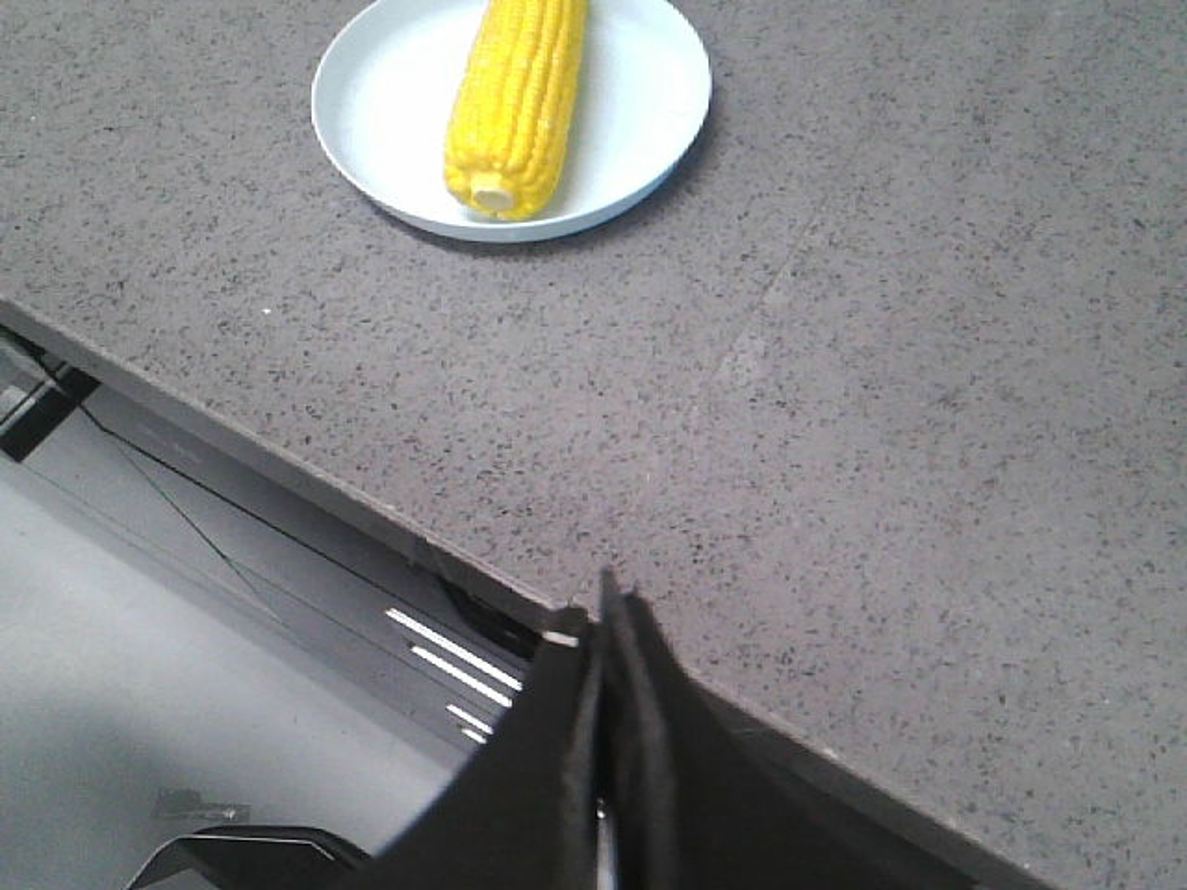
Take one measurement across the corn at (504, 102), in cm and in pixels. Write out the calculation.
Actual size ≈ 4.9 cm
Opposite edges: (457, 94), (572, 115)
Size in pixels = sqrt((572 - 457)^2 + (115 - 94)^2) = 117 px
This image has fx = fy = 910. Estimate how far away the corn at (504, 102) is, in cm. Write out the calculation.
Depth = focal length * actual size / size in pixels = 910 * 4.9 / 117 = 38.1 cm
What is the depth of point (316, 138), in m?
0.438
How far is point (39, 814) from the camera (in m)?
1.017
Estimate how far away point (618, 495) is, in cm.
33.5
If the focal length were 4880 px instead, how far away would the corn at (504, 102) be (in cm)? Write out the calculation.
Depth = focal length * actual size / size in pixels = 4880 * 4.9 / 117 = 204.4 cm
